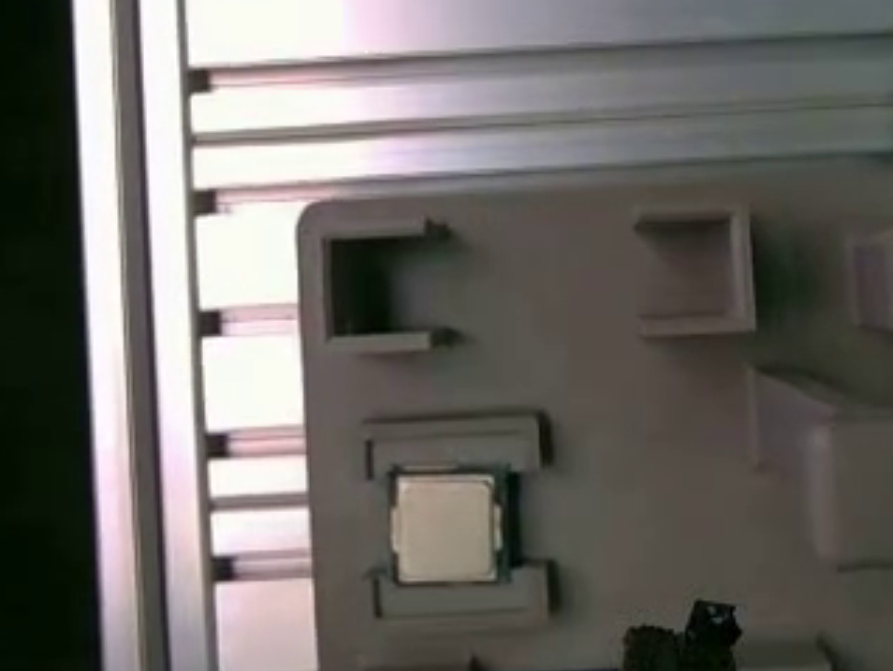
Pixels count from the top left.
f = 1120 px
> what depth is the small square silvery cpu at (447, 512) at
Roughly 34.4 cm from the viewpoint.
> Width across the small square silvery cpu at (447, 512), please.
Approximately 3.4 cm.
